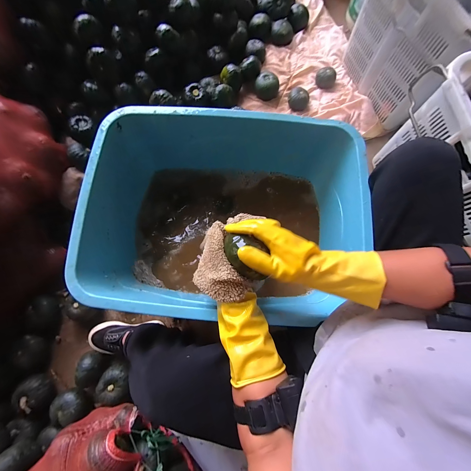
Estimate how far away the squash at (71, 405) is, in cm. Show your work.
Edge pixels: (49, 419), (90, 398)
Actual size ≈ 13.4 cm
Size in pixels = √((90 - 49)² + (419 - 398)²) = 46 px
Focal length ≈ 210 px
Depth = focal length · actual size / size in pixels = 210 · 13.4 / 46 = 61.2 cm
